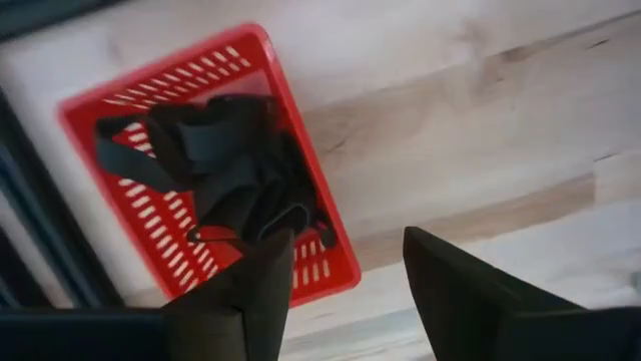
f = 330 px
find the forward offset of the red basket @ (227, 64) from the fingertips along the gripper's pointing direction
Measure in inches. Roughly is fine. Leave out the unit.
4
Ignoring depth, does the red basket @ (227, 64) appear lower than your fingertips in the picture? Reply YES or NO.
NO
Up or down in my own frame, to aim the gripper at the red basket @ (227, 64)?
up
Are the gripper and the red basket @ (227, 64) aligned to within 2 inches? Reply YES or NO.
NO
